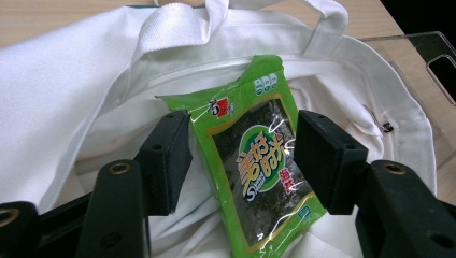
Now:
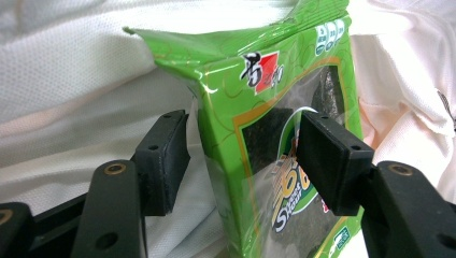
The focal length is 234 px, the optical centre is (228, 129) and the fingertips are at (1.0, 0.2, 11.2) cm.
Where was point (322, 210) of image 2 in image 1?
[284, 192]
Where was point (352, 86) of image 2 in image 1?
[294, 110]
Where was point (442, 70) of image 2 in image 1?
[368, 92]
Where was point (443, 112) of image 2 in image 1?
[370, 120]
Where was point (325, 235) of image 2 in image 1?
[290, 210]
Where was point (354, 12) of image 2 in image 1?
[287, 65]
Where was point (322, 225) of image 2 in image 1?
[286, 202]
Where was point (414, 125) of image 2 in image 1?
[354, 131]
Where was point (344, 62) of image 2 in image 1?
[285, 96]
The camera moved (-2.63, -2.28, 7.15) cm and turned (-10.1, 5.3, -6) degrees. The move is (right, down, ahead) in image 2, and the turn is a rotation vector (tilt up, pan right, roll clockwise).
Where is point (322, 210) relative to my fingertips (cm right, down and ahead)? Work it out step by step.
In image 1: (284, 192)
Lens distortion: small
Without the rotation = (284, 192) rotated by (10.1, -5.3, 6) degrees = (256, 153)
Disparity in x = 256 - 322 = -66 px
Pixels from centre = 256 - 228 = 28 px
Depth = (focal length * move right - pixels from centre * move ahead) / disparity = (234 * (-2.63) - 28 * 7.15) / (-66) = (-615.42 - 200.2) / (-66) = -815.62 / (-66) = 12.4 cm
Right of the camera = (x - centre x) * depth / focal length = (322 - 228) * 12.4 / 234 = 5.0 cm
Down from the camera = (y - centre y) * depth / focal length = (210 - 129) * 12.4 / 234 = 4.3 cm
From the fingertips = (right, down, depth) - fingertips = (5.0, 4.3, 12.4) - (1.0, 0.2, 11.2) = (4.0, 4.1, 1.2) cm
Is that point where the fingertips would close? no
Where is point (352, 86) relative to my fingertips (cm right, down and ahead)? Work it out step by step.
In image 1: (294, 110)
Lens distortion: small
Without the rotation = (294, 110) rotated by (10.1, -5.3, 6) degrees = (276, 74)
Disparity in x = 276 - 352 = -76 px
Pixels from centre = 276 - 228 = 48 px
Depth = (focal length * move right - pixels from centre * move ahead) / disparity = (234 * (-2.63) - 48 * 7.15) / (-76) = (-615.42 - 343.2) / (-76) = -958.62 / (-76) = 12.6 cm
Right of the camera = (x - centre x) * depth / focal length = (352 - 228) * 12.6 / 234 = 6.7 cm
Down from the camera = (y - centre y) * depth / focal length = (86 - 129) * 12.6 / 234 = -2.3 cm
From the fingertips = (right, down, depth) - fingertips = (6.7, -2.3, 12.6) - (1.0, 0.2, 11.2) = (5.7, -2.5, 1.4) cm
Is that point where the fingertips would close? no
